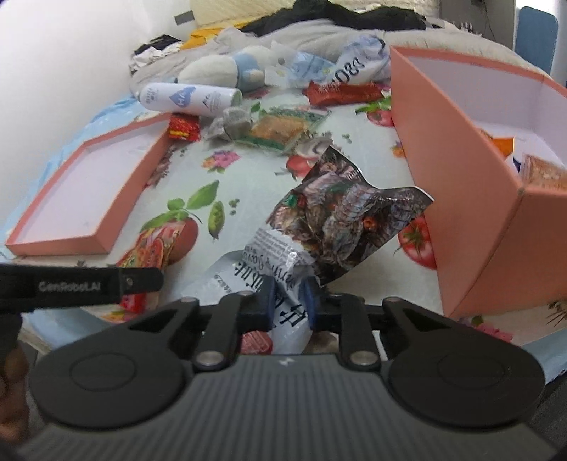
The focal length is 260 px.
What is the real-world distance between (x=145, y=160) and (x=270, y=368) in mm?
380

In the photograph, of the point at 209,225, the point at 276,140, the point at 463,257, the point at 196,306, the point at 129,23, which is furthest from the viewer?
the point at 129,23

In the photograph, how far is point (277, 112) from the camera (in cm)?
42.3

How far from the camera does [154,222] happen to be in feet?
0.93

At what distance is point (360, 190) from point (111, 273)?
14.9 centimetres

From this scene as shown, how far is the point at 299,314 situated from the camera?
0.13m

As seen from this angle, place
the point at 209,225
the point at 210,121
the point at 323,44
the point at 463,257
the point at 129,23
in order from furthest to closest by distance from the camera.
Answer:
the point at 129,23, the point at 323,44, the point at 210,121, the point at 209,225, the point at 463,257

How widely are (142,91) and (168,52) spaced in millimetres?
1504

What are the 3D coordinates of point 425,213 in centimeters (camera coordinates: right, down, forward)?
(12.5, -0.5, 21.6)

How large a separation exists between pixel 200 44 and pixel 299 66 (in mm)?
1275

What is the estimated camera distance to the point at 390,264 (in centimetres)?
19.6

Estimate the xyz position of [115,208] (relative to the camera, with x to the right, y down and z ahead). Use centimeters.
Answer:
(-21.3, -1.2, 27.5)

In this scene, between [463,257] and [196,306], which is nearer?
[196,306]

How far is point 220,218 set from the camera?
0.27 m

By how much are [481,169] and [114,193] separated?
440mm

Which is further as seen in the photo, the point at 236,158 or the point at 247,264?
the point at 236,158

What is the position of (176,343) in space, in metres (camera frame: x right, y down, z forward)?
(-0.031, 0.035, 0.063)

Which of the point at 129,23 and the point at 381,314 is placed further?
the point at 129,23

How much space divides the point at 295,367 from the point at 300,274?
3.32 inches

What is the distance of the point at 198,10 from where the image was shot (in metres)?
1.43

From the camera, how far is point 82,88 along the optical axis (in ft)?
3.53

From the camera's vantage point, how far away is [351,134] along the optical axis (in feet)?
1.15

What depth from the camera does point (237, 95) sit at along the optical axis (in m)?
0.42
